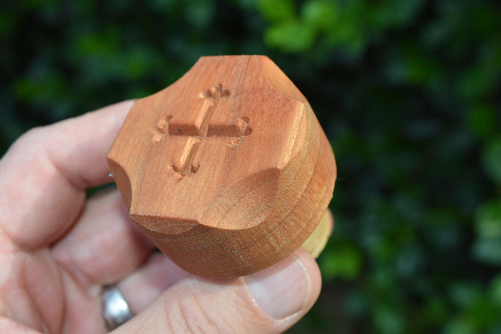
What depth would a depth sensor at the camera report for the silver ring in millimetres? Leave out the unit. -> 193
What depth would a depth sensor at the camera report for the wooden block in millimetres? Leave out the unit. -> 144
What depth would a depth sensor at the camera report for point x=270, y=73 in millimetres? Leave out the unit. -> 153
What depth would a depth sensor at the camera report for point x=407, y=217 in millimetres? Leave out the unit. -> 216
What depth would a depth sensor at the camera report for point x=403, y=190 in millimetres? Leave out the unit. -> 222
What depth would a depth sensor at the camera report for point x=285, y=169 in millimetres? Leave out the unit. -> 138
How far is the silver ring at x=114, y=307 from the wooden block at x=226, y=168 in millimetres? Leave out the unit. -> 73
